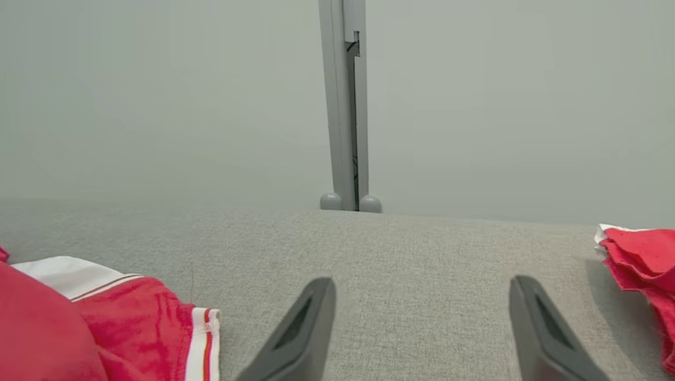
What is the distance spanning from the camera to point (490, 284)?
30.3cm

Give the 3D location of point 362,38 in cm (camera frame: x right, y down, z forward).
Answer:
(4.1, -22.8, 69.7)

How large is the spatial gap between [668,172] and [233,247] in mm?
695

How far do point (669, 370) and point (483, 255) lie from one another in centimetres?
16.3

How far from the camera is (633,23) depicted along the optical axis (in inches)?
23.25

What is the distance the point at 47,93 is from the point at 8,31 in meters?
0.105

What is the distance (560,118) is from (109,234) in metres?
0.624

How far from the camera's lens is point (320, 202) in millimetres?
825

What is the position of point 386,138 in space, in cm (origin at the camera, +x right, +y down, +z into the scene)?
(8.3, -8.6, 74.9)

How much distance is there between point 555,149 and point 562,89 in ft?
0.309

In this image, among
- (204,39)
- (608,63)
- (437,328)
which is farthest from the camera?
(204,39)

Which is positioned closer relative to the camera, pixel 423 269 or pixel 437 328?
pixel 437 328

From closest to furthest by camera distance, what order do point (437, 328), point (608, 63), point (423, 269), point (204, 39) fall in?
point (437, 328) → point (423, 269) → point (608, 63) → point (204, 39)

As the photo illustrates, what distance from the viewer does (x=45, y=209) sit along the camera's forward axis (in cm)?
48.2

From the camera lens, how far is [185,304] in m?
0.273

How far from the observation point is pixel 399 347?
246mm

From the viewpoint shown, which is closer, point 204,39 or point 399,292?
point 399,292

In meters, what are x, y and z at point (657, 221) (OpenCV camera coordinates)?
(0.562, 0.048, 0.681)

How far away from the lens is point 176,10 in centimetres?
74.9

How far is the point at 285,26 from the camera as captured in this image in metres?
0.721

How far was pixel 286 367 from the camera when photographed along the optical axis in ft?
0.256

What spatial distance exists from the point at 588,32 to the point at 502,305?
0.519 metres

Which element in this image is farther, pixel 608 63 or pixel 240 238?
pixel 608 63
